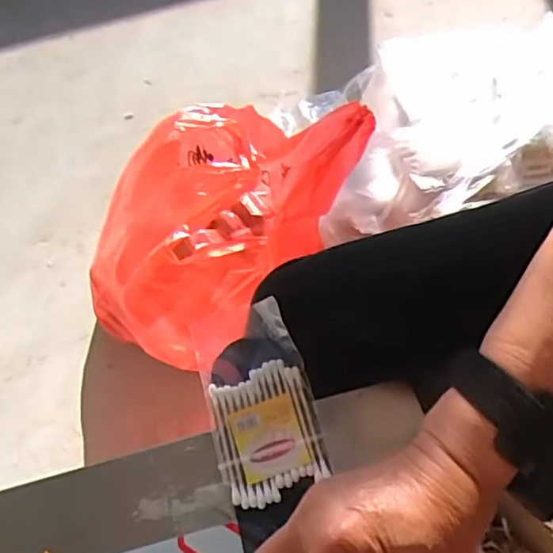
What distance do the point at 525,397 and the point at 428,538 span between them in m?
0.078

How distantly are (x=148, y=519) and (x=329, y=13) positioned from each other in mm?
1149

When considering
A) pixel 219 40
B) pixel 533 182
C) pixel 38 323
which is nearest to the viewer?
pixel 533 182

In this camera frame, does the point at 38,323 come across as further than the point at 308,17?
No

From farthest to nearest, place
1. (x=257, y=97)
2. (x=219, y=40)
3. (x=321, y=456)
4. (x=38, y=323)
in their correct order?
1. (x=219, y=40)
2. (x=257, y=97)
3. (x=38, y=323)
4. (x=321, y=456)

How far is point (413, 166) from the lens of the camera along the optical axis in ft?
2.594

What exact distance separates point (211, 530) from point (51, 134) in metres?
1.103

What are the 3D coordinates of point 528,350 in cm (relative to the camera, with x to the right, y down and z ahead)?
(11.8, 3.5, 27.4)

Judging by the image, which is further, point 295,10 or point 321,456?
point 295,10

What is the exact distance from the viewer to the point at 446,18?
1357mm

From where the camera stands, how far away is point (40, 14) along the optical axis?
1.630 meters

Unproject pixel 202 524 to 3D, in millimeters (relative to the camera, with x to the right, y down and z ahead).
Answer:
(-43, 144, 340)

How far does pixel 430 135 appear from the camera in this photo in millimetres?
807

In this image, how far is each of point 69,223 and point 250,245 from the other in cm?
52.1

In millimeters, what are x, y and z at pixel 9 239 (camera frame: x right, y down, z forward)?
(-489, -68, 1074)

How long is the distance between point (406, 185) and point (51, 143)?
0.797 metres

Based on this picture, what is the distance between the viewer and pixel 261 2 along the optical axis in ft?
4.432

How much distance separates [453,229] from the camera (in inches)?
15.60

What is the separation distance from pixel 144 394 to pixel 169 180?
1.073 ft

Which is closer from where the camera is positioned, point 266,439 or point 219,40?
point 266,439

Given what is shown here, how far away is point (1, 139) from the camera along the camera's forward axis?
1.237 m

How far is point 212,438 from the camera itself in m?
0.363

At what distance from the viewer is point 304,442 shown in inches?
13.86
